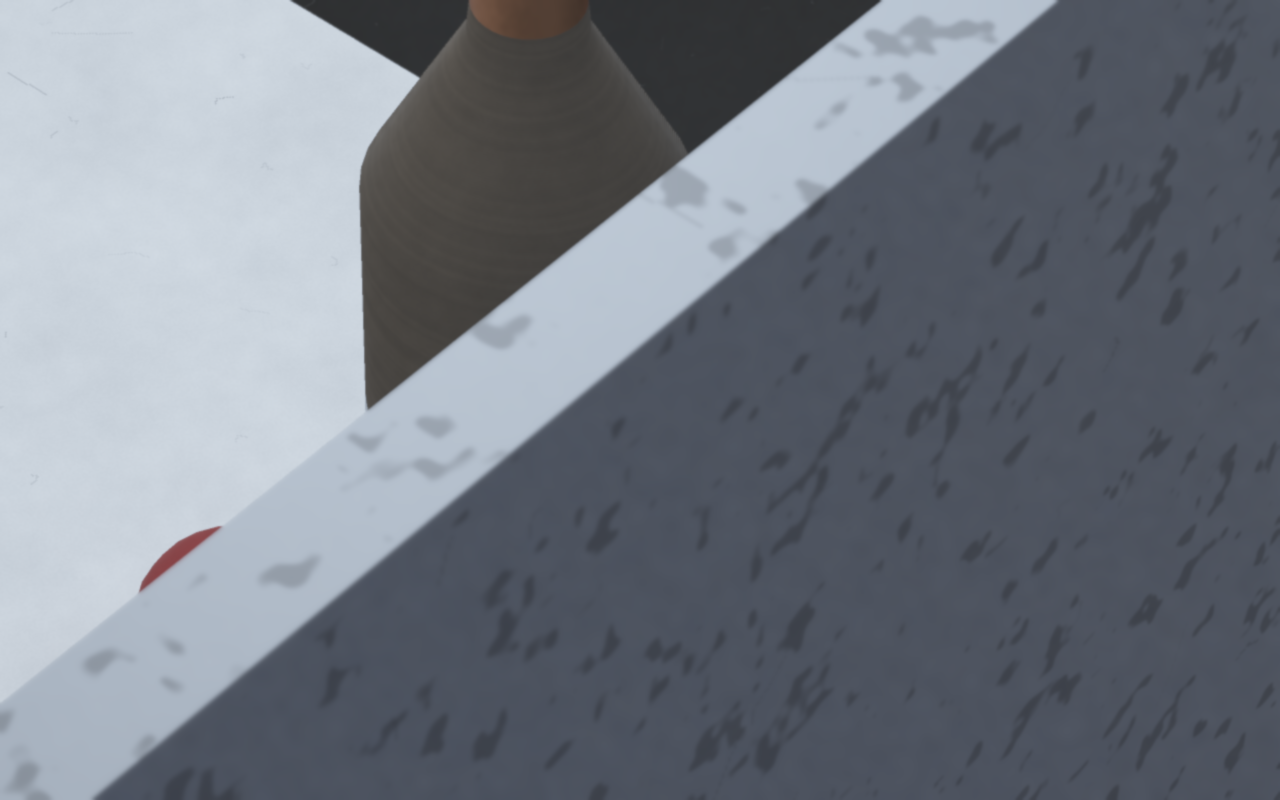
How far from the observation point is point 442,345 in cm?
113.1

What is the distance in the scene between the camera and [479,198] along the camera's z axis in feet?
3.624

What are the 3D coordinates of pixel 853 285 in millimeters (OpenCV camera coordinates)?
(32, -17, 658)

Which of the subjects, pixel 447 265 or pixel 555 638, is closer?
pixel 555 638

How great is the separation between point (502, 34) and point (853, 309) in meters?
0.437

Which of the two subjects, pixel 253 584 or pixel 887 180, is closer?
pixel 253 584

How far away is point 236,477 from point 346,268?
0.330 ft

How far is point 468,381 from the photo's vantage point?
60.6 cm

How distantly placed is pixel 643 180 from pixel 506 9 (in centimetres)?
6.5

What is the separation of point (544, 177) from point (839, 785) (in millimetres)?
373

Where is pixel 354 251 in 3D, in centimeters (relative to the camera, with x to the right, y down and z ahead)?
(-9.5, -5.0, 145.6)

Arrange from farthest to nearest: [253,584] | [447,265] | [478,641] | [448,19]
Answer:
[448,19] → [447,265] → [478,641] → [253,584]

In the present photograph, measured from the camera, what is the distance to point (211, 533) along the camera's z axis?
4.246 ft

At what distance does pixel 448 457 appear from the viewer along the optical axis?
1.954 ft

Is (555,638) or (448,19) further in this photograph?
(448,19)

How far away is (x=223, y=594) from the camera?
0.577 metres

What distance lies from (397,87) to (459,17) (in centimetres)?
110.9

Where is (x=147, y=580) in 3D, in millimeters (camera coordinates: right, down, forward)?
(-146, 53, 1292)

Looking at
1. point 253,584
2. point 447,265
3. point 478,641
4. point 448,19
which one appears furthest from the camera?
point 448,19

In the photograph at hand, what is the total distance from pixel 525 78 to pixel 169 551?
0.262 meters

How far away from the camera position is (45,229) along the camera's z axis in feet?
4.788

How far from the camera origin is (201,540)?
1.291 m

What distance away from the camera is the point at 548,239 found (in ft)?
3.631
